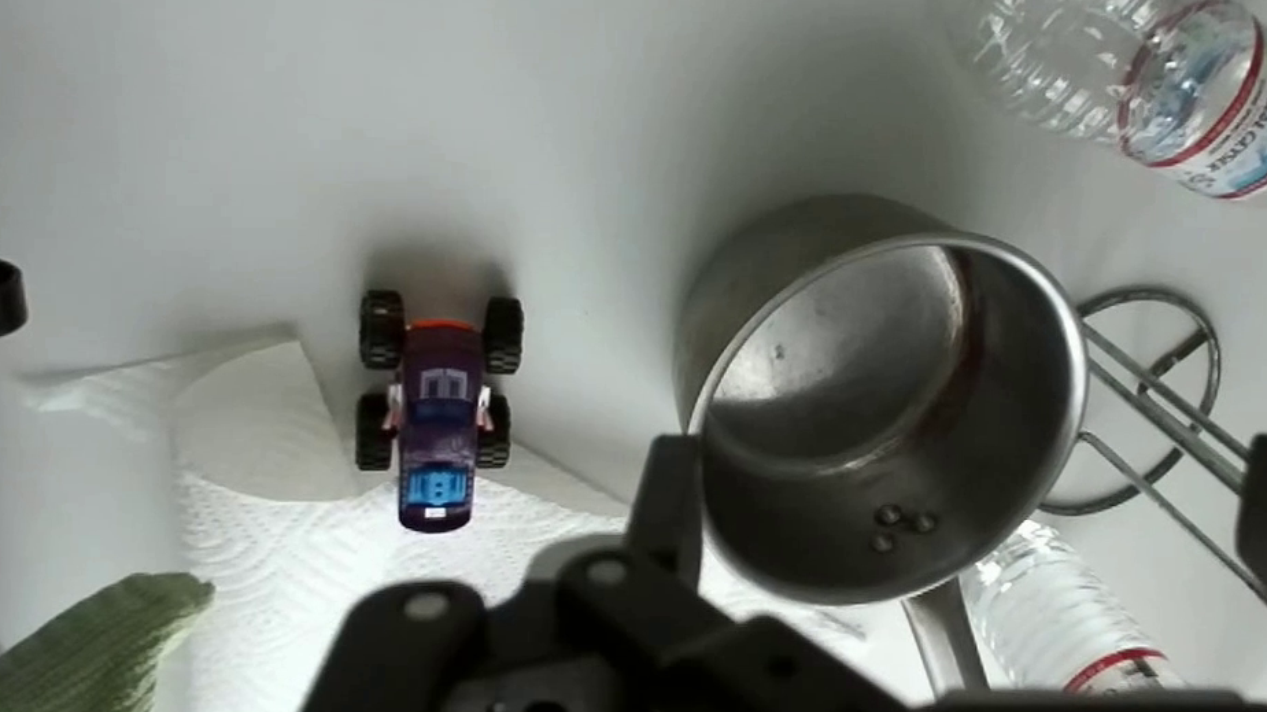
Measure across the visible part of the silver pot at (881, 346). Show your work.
True size ≈ 14.9 cm
Edges: (792, 598), (939, 221)
Apparent size = √((939 − 792)² + (598 − 221)²) = 405 px
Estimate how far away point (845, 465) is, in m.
0.438
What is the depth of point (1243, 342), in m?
0.504
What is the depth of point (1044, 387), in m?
0.384
